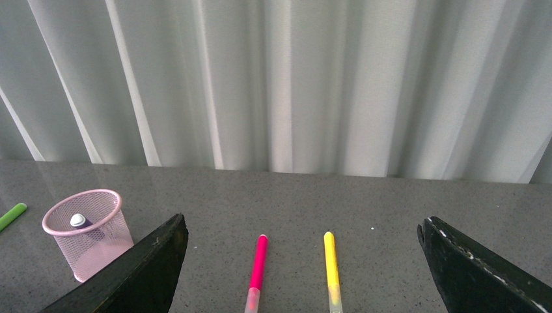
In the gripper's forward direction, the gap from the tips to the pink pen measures 127 millimeters.
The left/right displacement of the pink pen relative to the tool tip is 35 millimeters left.
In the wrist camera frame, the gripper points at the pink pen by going down.
